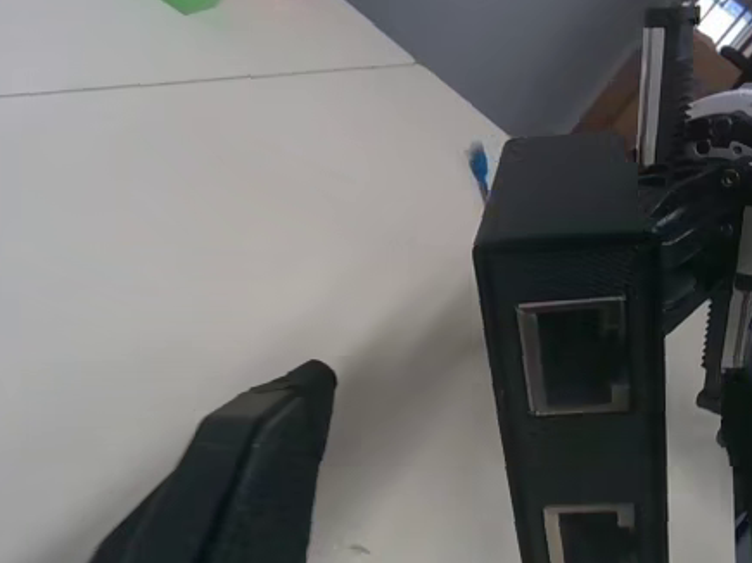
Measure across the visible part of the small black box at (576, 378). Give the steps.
Actual size ~ 2.4 cm
Edge pixels: (493, 383), (663, 373)
Size in pixels = sqrt((663 - 493)**2 + (383 - 373)**2) = 170 px
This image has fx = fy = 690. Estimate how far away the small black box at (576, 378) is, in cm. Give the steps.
Depth = focal length * actual size / size in pixels = 690 * 2.4 / 170 = 9.7 cm
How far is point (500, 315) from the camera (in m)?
0.094
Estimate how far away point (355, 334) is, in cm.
30.0
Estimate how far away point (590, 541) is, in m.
0.105
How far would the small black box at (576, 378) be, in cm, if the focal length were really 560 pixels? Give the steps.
Depth = focal length * actual size / size in pixels = 560 * 2.4 / 170 = 7.9 cm
